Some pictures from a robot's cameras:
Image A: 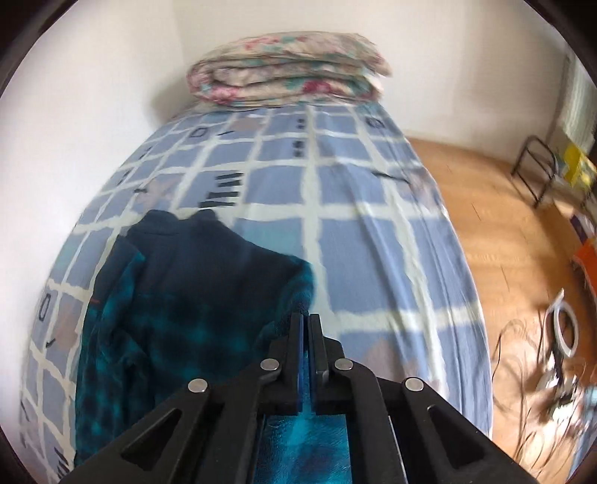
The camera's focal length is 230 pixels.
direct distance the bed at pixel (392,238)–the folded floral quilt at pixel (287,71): 70.1 centimetres
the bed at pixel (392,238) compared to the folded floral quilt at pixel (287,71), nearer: the bed
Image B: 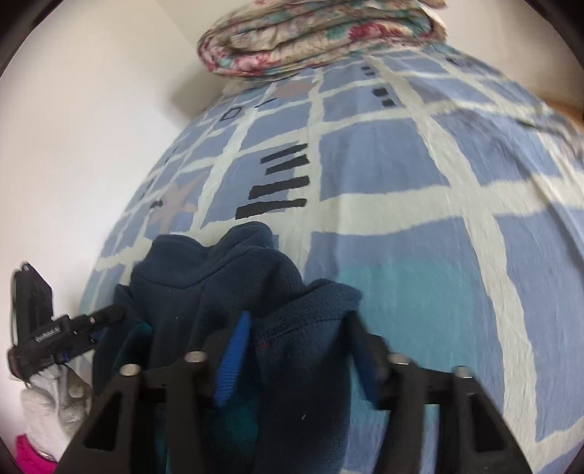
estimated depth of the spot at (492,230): 11.4 centimetres
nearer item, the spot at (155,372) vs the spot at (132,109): the spot at (155,372)
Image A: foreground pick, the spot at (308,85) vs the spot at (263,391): the spot at (263,391)
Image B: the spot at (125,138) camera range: 57.9 centimetres
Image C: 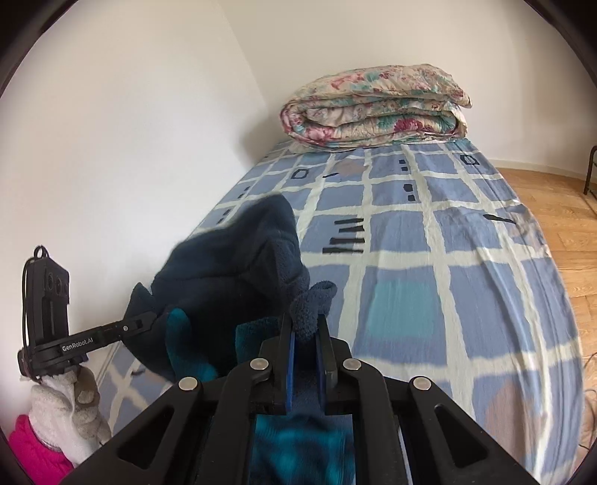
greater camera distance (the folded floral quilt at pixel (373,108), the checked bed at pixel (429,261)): the folded floral quilt
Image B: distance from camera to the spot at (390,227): 15.3 centimetres
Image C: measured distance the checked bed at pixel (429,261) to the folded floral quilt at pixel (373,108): 62.6 centimetres
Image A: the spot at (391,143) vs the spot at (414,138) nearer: the spot at (391,143)
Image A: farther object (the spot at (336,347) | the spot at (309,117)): the spot at (309,117)
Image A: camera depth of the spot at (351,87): 65.4 centimetres
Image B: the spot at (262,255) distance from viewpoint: 14.6 centimetres
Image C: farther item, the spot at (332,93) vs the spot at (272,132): the spot at (272,132)
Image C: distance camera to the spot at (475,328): 23.3 centimetres
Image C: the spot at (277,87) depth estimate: 109.8 centimetres
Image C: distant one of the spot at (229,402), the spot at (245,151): the spot at (245,151)
